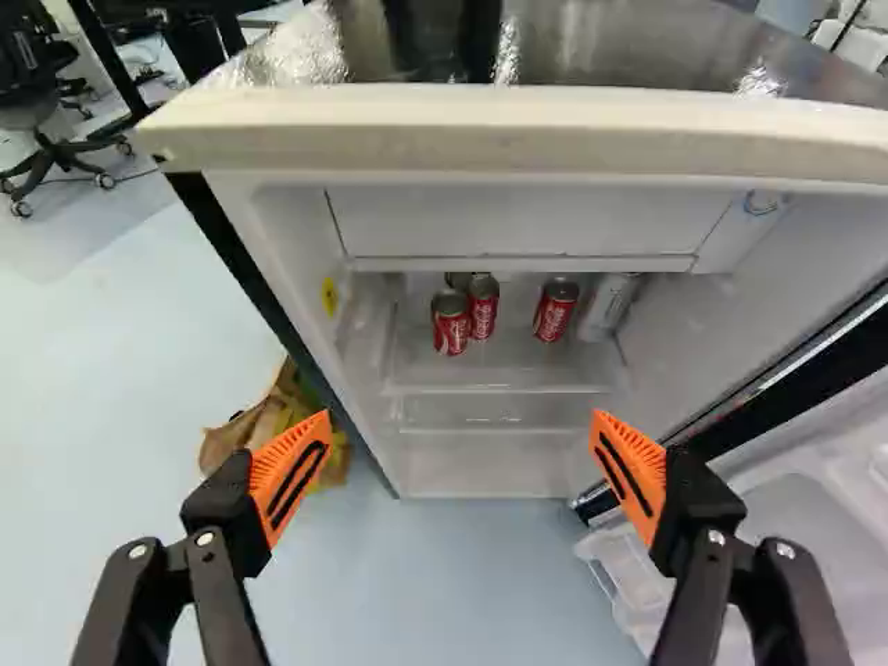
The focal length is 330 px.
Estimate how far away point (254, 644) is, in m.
0.078
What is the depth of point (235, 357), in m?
1.032
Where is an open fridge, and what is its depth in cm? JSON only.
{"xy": [514, 132], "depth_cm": 14.1}
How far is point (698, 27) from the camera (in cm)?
26.2
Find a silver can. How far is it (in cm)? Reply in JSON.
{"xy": [607, 305], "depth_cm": 49.4}
